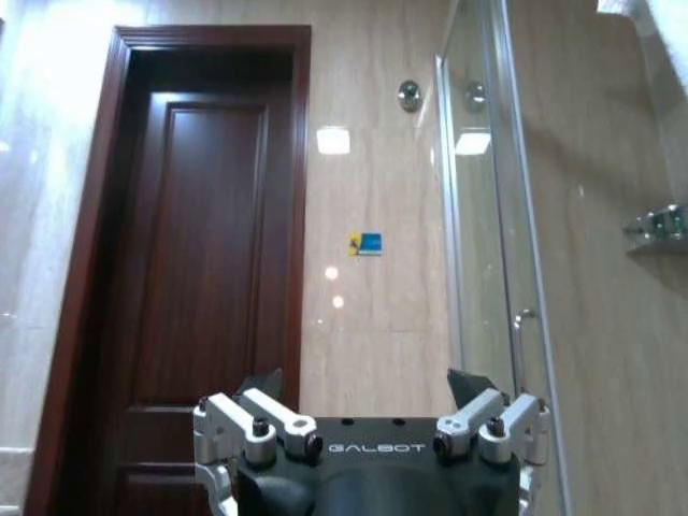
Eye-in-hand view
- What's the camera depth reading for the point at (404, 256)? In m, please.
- 1.25 meters
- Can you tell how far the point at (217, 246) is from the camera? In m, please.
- 1.33 meters
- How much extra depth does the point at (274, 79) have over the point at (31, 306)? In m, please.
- 0.29 meters
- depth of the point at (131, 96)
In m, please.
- 1.39 meters
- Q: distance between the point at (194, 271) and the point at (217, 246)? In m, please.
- 0.11 meters
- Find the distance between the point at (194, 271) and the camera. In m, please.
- 1.30 meters
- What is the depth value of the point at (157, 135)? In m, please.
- 1.41 meters
